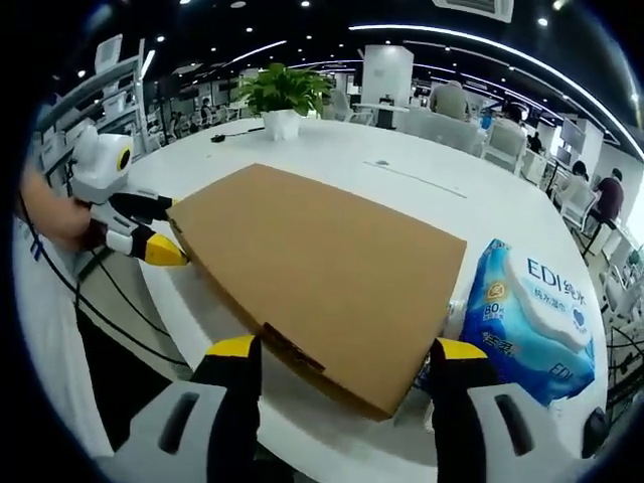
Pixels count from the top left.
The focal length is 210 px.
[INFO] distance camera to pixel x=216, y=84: 163.3 in.
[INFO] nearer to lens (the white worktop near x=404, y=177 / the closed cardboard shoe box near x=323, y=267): The closed cardboard shoe box.
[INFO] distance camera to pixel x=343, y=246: 5.9 in.
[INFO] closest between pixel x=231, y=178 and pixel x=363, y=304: Pixel x=363, y=304.
